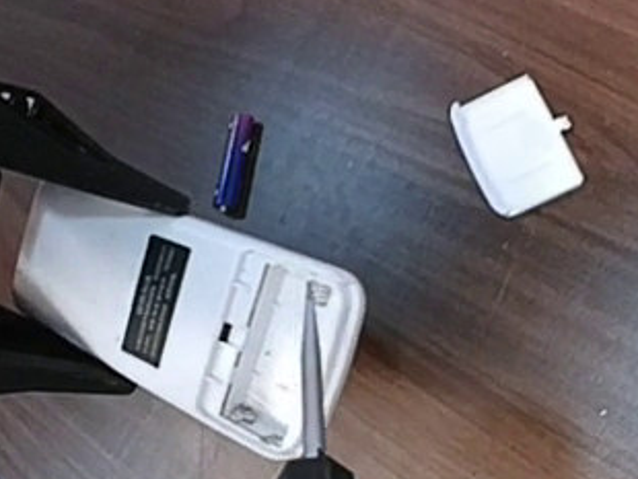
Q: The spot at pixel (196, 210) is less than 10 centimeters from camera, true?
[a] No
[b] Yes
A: a
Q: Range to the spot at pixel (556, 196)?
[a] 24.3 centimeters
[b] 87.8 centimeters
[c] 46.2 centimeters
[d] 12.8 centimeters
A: a
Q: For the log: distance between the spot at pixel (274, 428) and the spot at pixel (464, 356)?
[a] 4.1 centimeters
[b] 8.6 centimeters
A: b
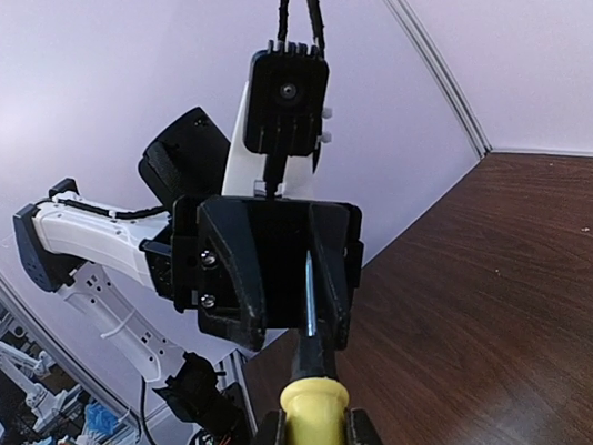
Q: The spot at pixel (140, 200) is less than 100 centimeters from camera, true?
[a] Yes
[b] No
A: a
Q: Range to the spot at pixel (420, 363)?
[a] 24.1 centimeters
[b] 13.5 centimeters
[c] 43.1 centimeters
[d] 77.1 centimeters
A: c
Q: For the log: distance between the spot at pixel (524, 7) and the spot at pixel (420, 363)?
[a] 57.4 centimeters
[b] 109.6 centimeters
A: a
